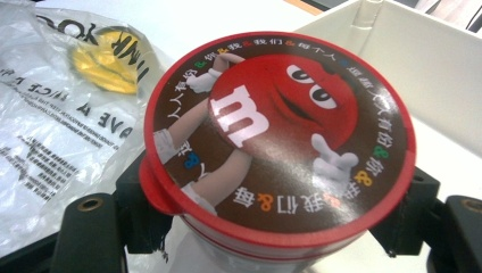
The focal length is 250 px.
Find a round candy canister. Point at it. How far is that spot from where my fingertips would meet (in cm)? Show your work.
Where the fingertips would meet: pixel (260, 150), depth ≈ 11.2 cm
Round candy canister: pixel (279, 164), depth ≈ 6.1 cm
Ahead = object depth − fingertip depth = 6.1 − 11.2 = -5.1 cm
Right of the fingertips ≈ 0.1 cm
Down from the fingertips ≈ 0.0 cm
Total distance = √(ahead² + right² + down²) = √((-5.1)² + 0.1² + 0.0²) = 5.1 cm
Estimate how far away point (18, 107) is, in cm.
21.8
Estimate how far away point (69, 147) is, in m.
0.204
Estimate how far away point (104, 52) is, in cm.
26.6
